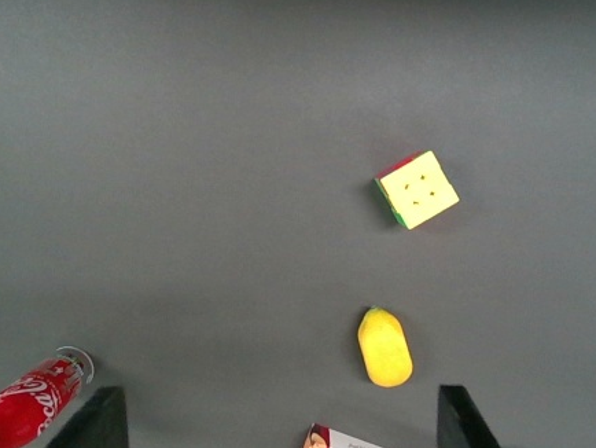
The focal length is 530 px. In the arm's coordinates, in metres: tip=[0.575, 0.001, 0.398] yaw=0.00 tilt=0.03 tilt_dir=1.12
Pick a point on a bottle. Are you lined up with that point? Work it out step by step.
Bottle: at (18, 415)
Spot straight below the gripper: (297, 226)
Offset right in the picture ≈ -0.243 m
Offset up in the picture ≈ -0.145 m
Picture right, in the arm's axes = (cos(yaw), sin(yaw)) = (cos(0.00), sin(0.00)) = (1.000, 0.000)
Picture up, in the arm's axes = (-sin(yaw), cos(yaw)) = (0.000, 1.000)
Move = offset right × picture right + offset up × picture up = -0.243 × (1.000, 0.000) + (-0.145) × (0.000, 1.000) = (-0.243, -0.145) m
Target = tip + move = (0.575, 0.001) + (-0.243, -0.145) = (0.332, -0.144) m
Length of the move = √((-0.243)² + (-0.145)²) = 0.283 m
Lined up (within 0.02 m)? 0.283 ≥ 0.02, so no
